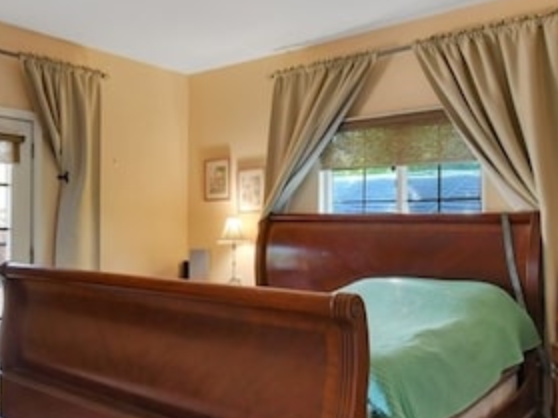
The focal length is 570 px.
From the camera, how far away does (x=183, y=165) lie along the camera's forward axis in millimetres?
5545

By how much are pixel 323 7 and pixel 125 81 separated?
6.32 ft

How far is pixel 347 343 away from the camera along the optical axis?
1.82 metres

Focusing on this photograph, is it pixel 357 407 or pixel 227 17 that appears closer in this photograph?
pixel 357 407

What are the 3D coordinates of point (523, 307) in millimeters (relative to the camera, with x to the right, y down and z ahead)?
(1386, 579, 3637)

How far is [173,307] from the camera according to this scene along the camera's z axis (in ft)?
7.37

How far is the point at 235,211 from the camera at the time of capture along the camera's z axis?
5231 mm

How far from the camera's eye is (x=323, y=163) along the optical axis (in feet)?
15.5

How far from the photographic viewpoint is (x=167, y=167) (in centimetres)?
535

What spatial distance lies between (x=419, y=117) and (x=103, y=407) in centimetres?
299

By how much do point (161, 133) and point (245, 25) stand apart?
1473mm

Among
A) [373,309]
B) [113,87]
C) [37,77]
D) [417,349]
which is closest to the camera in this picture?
[417,349]

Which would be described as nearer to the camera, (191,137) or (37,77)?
(37,77)

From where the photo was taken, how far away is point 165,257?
5324 mm

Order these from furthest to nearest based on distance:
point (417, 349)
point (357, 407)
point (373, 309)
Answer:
point (373, 309) > point (417, 349) > point (357, 407)

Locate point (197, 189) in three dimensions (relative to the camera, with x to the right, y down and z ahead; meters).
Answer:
(-0.84, -0.20, 5.51)

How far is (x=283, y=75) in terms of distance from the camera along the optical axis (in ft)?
15.9

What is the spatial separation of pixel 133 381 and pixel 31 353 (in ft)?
2.59

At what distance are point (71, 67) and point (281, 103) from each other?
1.75m

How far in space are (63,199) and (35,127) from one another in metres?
0.60

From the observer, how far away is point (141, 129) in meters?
5.08

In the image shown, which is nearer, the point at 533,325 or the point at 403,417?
the point at 403,417

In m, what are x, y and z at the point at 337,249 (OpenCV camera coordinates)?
(0.39, 0.30, 4.34)
